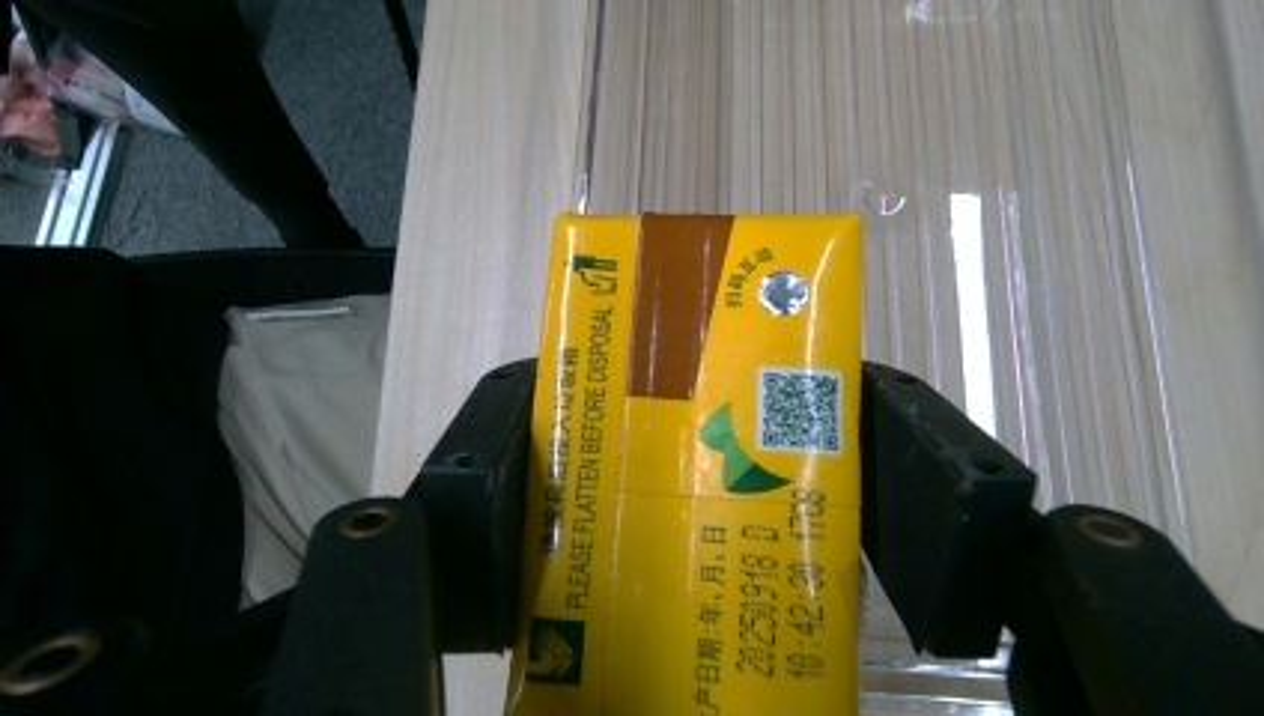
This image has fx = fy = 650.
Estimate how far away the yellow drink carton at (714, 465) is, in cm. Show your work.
Real size ≈ 4.0 cm
Endpoints: (529, 465), (860, 465)
Size in pixels = 860 - 529 = 331 px
Depth = focal length × real size / size in pixels = 650 × 4.0 / 331 = 7.9 cm
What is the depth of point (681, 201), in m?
0.21
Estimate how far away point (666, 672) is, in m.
0.07
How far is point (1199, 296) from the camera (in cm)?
18.7
